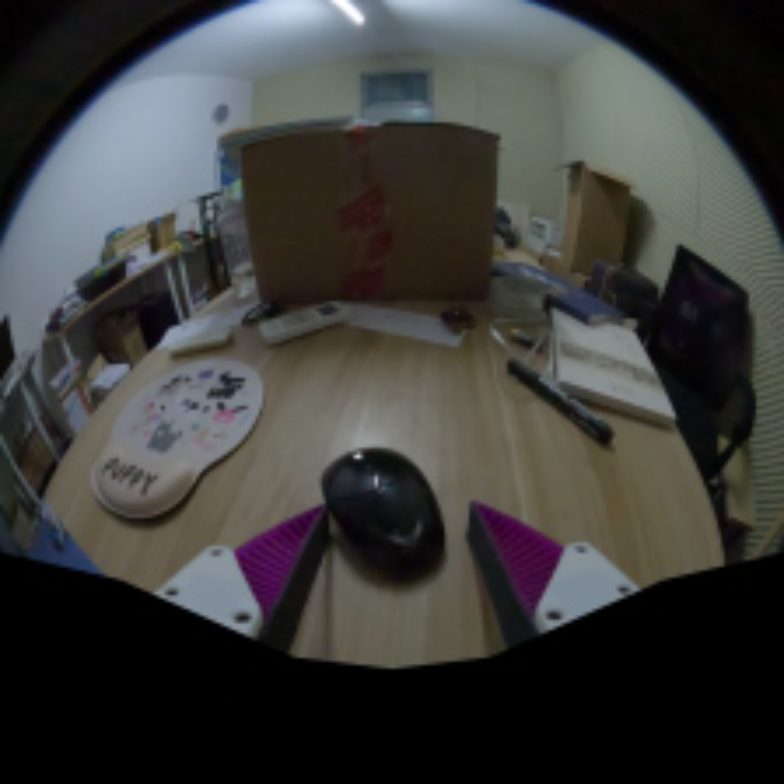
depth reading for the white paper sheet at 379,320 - 45 centimeters
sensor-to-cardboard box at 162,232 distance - 168 centimeters
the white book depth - 32 centimeters
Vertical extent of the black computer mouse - 4 centimeters
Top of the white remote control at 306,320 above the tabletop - 2 centimeters
